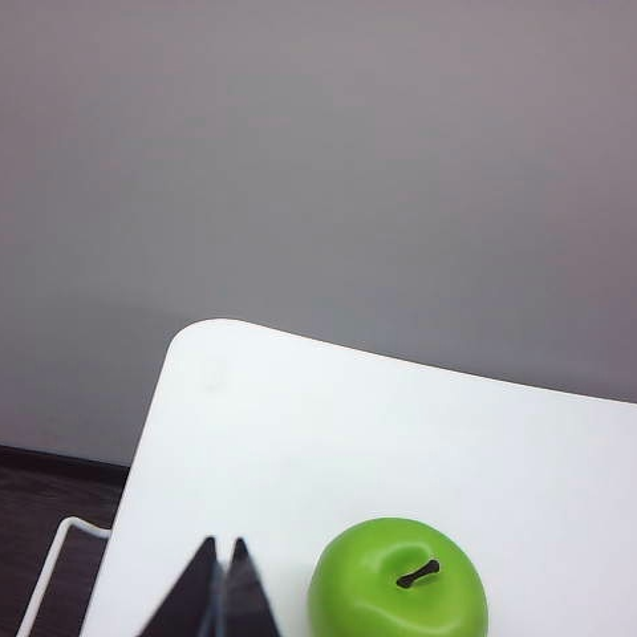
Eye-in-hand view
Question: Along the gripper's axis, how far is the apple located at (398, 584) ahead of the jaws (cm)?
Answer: The apple located at (398, 584) is 11.3 cm ahead.

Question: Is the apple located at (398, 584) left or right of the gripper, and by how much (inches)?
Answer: Best guess: 2.4 in to the right.

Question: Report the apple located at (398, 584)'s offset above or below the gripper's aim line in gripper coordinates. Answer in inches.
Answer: Move the gripper 6.0 in down.

